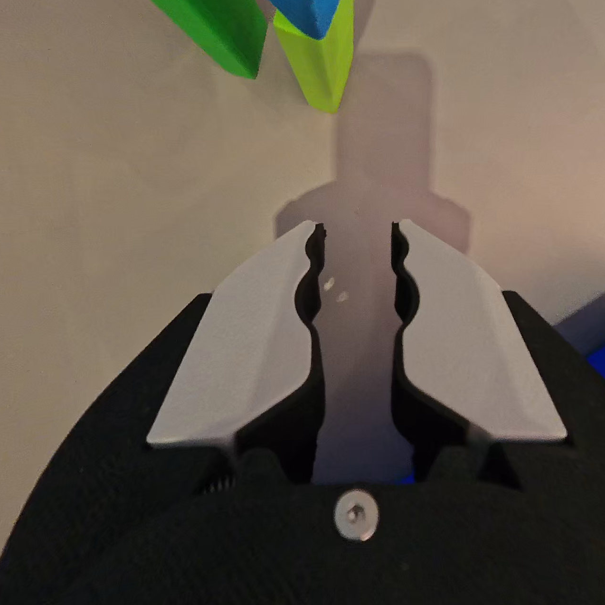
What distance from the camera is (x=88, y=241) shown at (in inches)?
8.55

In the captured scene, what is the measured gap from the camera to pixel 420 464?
0.211 metres

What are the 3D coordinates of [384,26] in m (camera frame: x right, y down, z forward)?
(0.041, -0.136, 0.167)

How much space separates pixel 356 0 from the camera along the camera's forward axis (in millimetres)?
166

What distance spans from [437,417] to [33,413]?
24.8 centimetres

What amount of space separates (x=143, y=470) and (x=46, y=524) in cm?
1.2

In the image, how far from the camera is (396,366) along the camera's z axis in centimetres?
7.7

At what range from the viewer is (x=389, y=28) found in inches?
6.56

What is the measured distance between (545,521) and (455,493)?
12 millimetres

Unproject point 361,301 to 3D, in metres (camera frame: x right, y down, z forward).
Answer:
(0.033, -0.001, 0.205)

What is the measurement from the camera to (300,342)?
0.277 ft

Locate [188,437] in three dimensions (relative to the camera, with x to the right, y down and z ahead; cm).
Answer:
(-1.8, 2.2, 7.1)

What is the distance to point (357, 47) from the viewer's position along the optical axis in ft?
0.562

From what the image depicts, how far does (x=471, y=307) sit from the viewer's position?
0.086 meters

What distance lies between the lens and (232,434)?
0.230 ft
